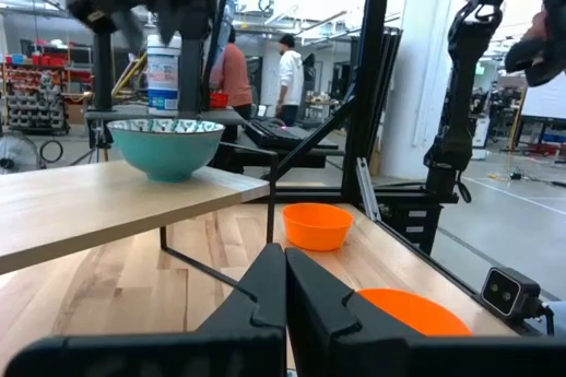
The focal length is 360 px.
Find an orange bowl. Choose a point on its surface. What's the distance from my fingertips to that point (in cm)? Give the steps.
Where the fingertips would meet: pixel (288, 262), depth ≈ 11.0 cm
Orange bowl: pixel (323, 230), depth ≈ 53.4 cm
Forward = object depth - fingertip depth = 53.4 - 11.0 = 42.4 cm
Right of the fingertips ≈ 9.3 cm
Down from the fingertips ≈ 2.6 cm
Total distance = √(forward² + right² + down²) = √(42.4² + 9.3² + 2.6²) = 43.5 cm
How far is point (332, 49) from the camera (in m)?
3.65
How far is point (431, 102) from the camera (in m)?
2.95
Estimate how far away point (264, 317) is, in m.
0.06
